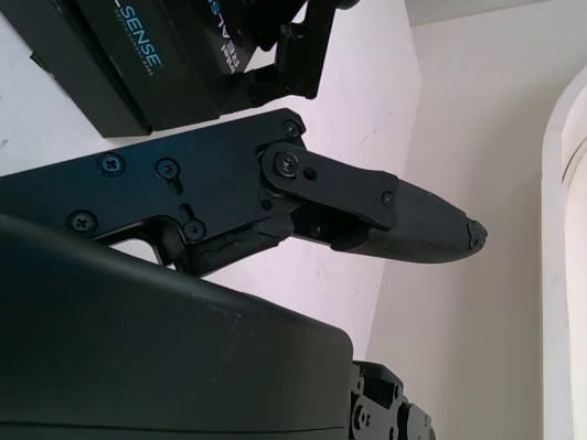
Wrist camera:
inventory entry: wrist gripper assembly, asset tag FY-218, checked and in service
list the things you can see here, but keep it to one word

gripper

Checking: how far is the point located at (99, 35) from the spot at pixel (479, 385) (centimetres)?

61 centimeters.

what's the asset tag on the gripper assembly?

it's FY-218

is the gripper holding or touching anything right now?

no, it doesn't look like it's holding anything.

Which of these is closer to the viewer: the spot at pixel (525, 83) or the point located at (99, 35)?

The point located at (99, 35).

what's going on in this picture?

it's a close-up of black robot gripper parts with screws and a textured fingertip, next to a dark camera module, against a plain pale background.

